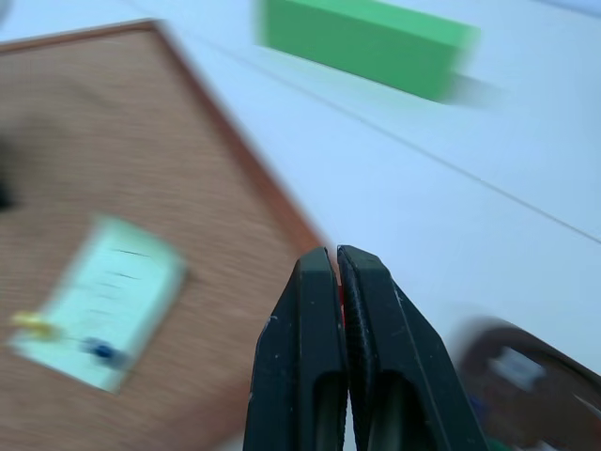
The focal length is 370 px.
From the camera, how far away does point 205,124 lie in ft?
0.881

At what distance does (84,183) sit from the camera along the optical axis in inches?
8.92

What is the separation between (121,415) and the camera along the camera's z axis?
146 mm

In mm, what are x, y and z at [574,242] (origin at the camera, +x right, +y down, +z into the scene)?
(168, 11, 221)

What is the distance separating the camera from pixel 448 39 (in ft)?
0.957

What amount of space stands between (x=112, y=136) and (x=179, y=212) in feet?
0.303

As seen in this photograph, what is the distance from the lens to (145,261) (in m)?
0.192

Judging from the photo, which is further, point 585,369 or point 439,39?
point 439,39

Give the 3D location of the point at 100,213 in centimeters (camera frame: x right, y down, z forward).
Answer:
(-11.3, -0.6, 21.1)

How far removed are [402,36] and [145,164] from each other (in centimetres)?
22.7

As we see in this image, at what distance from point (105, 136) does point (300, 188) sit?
0.143m

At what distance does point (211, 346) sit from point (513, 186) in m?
0.219

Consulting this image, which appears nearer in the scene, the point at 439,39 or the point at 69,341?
the point at 69,341

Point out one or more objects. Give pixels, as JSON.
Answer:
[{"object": "tray", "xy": [535, 413]}]

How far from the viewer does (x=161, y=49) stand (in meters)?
0.341

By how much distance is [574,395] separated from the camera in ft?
0.500

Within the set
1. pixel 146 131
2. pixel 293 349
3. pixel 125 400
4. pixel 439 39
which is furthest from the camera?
pixel 439 39

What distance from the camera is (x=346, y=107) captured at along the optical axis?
0.306m
